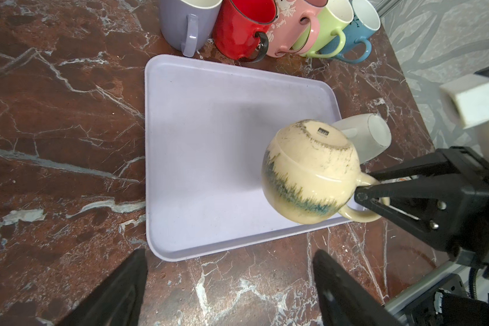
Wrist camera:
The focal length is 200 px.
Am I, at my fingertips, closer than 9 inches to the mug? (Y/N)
Y
